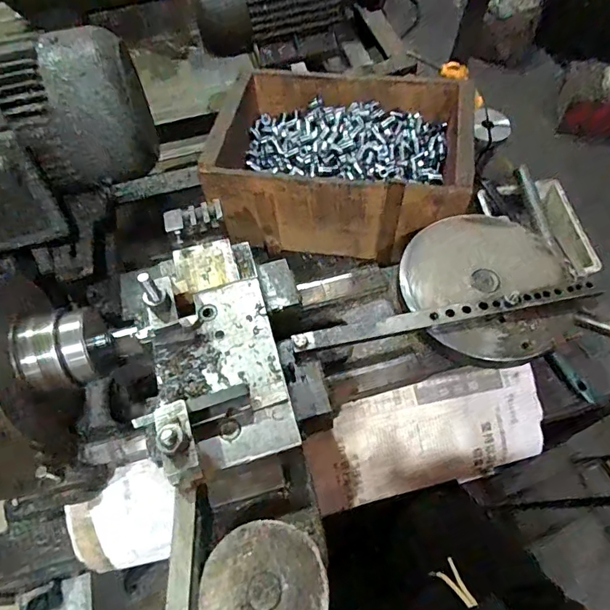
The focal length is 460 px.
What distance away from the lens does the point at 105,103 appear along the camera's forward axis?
55.0 centimetres

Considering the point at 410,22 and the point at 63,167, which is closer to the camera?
the point at 63,167

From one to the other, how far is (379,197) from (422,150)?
0.156 m

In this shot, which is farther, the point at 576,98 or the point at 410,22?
the point at 410,22

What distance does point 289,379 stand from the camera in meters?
0.469

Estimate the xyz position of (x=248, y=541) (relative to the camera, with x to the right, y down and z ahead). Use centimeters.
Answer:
(-4.5, 19.1, 36.9)

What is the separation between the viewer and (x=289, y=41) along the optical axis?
852 millimetres

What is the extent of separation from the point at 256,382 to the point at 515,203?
1.706ft

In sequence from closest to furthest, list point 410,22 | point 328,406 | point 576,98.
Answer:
point 328,406
point 576,98
point 410,22

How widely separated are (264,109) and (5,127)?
0.375 meters

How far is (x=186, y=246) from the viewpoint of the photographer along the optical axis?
547 mm

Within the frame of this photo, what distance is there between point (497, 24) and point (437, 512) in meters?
2.356

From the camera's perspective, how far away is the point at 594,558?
3.798ft

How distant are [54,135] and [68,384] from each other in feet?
1.092

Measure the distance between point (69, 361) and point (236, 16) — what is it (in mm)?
663

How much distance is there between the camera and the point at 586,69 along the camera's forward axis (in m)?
1.864

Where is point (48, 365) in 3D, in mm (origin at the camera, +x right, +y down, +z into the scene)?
(-211, 50, 378)

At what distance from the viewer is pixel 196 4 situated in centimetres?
76.4

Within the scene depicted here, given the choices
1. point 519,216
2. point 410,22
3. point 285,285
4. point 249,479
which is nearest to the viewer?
point 249,479

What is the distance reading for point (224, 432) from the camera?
0.390 metres

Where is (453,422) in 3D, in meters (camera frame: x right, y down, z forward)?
(0.181, 0.143, 0.557)

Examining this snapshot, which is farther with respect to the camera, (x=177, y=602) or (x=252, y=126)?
(x=252, y=126)

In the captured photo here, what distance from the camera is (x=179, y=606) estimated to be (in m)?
0.348
